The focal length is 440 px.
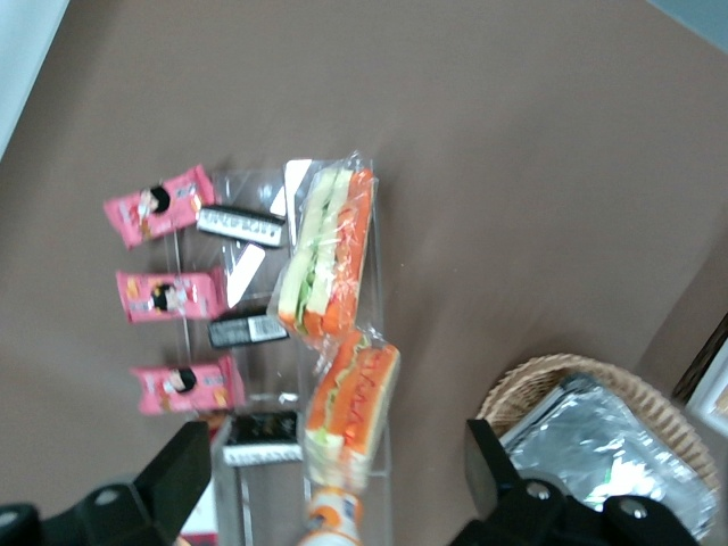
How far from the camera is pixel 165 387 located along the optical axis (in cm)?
48.7

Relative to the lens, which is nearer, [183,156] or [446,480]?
[183,156]

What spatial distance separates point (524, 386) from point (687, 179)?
1.031ft

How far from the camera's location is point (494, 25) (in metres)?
0.494

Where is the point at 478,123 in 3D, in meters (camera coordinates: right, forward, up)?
(0.127, 0.509, 0.175)

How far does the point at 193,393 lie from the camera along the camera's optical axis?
0.488 metres

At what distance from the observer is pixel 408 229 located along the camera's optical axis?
0.527m

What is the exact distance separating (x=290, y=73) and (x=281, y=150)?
88mm

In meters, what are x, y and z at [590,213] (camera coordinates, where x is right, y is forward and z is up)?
(0.266, 0.523, 0.073)

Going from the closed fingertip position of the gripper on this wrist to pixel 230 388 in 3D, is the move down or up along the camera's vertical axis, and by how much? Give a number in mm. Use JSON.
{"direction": "down", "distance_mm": 77}

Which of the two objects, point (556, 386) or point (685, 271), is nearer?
point (556, 386)

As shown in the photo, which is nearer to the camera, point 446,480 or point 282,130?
point 282,130

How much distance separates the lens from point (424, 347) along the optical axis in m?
0.547

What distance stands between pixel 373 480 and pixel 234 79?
1.726 feet

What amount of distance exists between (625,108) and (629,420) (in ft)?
1.153

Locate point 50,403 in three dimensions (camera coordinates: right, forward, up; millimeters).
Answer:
(-410, 558, -167)

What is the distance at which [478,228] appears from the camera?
1.727 feet

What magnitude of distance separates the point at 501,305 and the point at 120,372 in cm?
48.7

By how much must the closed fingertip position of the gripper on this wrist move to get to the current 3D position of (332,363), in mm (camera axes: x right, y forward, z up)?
(-20, 210, -21)

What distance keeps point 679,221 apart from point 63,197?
744 millimetres

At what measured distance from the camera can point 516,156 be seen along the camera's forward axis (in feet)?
1.688

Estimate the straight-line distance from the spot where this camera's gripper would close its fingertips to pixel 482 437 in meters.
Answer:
0.054

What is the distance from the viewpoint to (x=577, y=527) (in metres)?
0.091

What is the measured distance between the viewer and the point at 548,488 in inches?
3.69

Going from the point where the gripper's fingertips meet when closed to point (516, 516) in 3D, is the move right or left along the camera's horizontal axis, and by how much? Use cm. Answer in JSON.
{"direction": "right", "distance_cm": 3.9}
